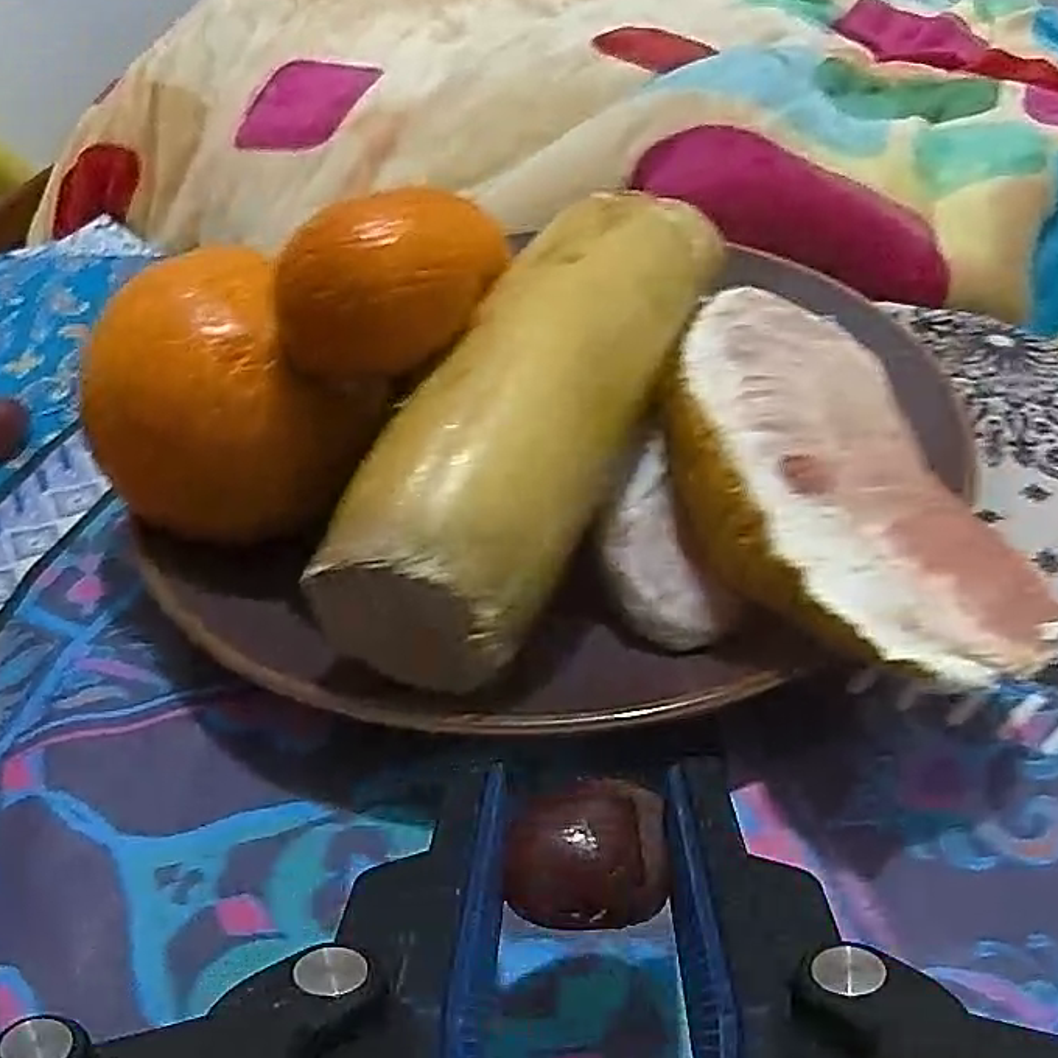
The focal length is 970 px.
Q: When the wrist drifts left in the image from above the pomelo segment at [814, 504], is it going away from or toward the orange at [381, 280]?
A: toward
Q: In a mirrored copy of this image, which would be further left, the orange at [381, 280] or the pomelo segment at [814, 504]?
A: the pomelo segment
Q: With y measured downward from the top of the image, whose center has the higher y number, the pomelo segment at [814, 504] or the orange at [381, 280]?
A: the pomelo segment
